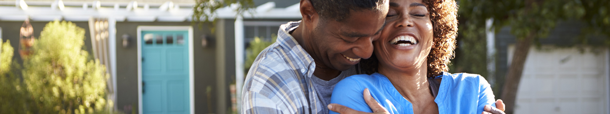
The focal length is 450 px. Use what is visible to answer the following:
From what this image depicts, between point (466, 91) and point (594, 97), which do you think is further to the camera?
point (594, 97)

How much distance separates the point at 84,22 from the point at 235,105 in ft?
10.9

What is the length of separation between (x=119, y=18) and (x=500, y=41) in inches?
282

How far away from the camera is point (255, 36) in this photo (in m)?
8.73

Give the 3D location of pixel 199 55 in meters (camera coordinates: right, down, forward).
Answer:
(-2.14, -0.02, 9.23)

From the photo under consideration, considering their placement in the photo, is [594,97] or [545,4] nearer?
[545,4]

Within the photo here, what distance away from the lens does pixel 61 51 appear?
635cm

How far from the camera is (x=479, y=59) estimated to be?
7.23 m

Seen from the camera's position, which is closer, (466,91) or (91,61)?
(466,91)

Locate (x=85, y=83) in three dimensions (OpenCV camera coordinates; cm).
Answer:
(-315, 38, 651)

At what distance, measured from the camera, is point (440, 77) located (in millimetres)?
1920

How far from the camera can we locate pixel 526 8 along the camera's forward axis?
529 cm

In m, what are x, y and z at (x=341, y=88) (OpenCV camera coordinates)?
(0.13, 0.11, 1.64)

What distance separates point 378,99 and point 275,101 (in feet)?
1.32

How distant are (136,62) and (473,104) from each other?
819 centimetres

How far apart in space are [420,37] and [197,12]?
9.44 feet

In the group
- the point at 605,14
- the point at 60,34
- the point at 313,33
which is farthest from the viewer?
the point at 60,34

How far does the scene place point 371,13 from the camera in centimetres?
146

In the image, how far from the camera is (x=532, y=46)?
28.3 feet

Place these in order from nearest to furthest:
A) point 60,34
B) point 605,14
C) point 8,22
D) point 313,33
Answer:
point 313,33 → point 605,14 → point 60,34 → point 8,22

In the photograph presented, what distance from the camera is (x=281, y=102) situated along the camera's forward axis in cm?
149

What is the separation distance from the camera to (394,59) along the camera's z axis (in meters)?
1.65

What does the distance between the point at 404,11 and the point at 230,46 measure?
7.08m
